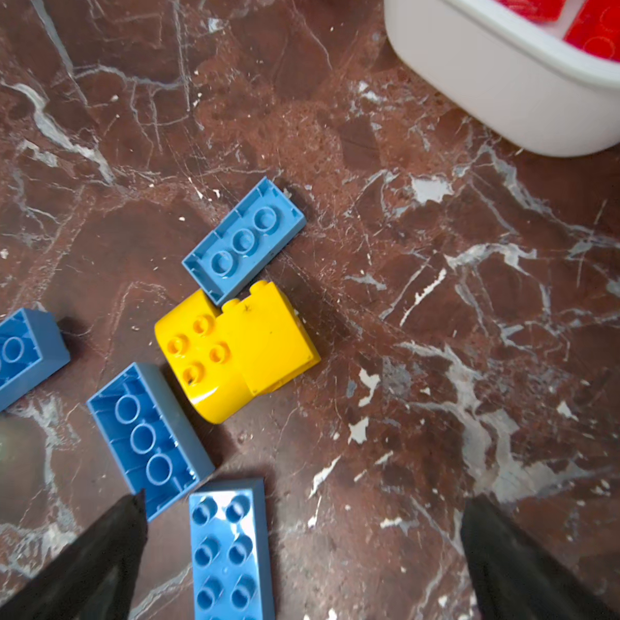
If every pixel's x is replaced by image width minus x, does the marble near <514, 322> then sit to the left or right of the blue brick near <230, 548>?
left
If one person said the marble near <514, 322> is left of the blue brick near <230, 548> and another said the blue brick near <230, 548> is left of the marble near <514, 322>, which claim would be wrong, the second claim or the first claim?
the first claim
In pixel coordinates with the origin at the top-left and y increasing downward, which has the larger y value: the blue brick near <230, 548> or the marble near <514, 322>?
the blue brick
